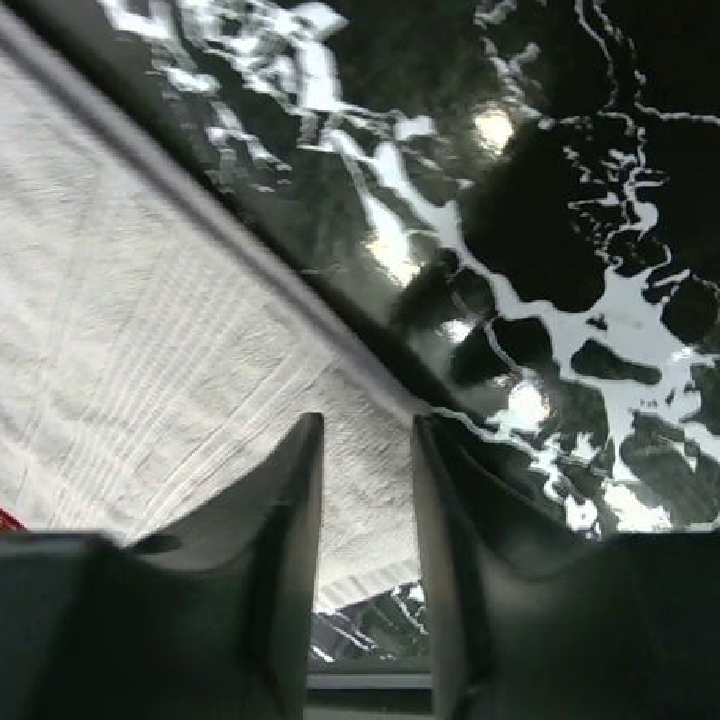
**Question:** Teleop check — nudging the hand 3 cm forward, would it still be short of the grey cloth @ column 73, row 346?
1. No
2. Yes
**Answer:** 2.

**Question:** Check: the grey cloth lies to the left of the end effector?
1. Yes
2. No
**Answer:** 1.

